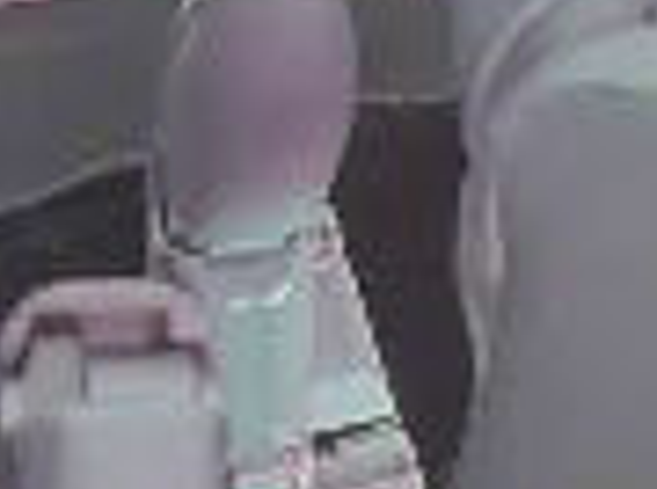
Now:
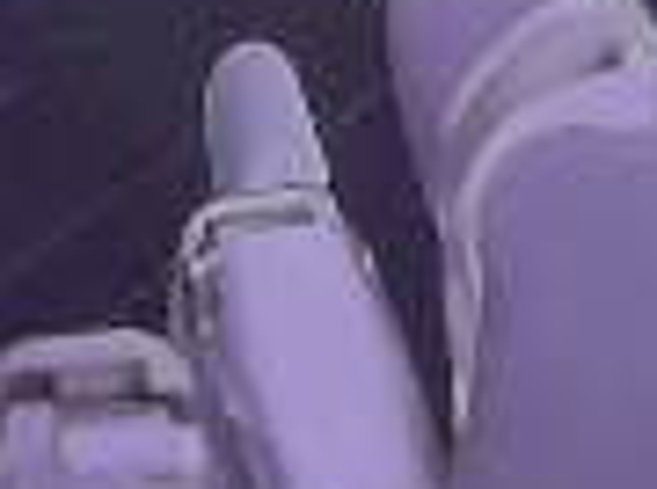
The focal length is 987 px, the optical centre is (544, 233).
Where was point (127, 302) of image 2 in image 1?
out of view
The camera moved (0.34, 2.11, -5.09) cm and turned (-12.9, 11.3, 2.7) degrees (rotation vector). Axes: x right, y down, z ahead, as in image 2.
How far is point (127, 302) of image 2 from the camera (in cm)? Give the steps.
In image 1: out of view, so can't triangulate
Depth ≈ 71.9 cm
